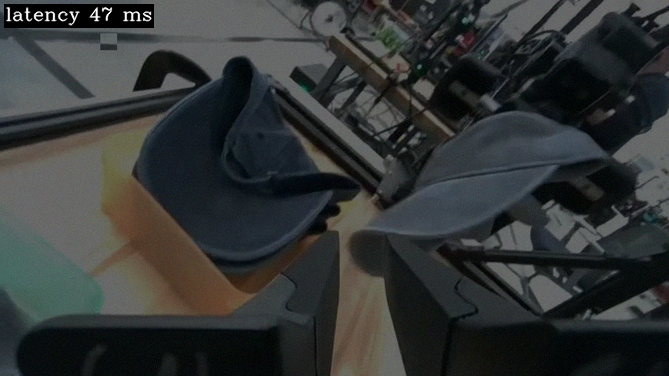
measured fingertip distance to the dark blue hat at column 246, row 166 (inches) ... 11.3
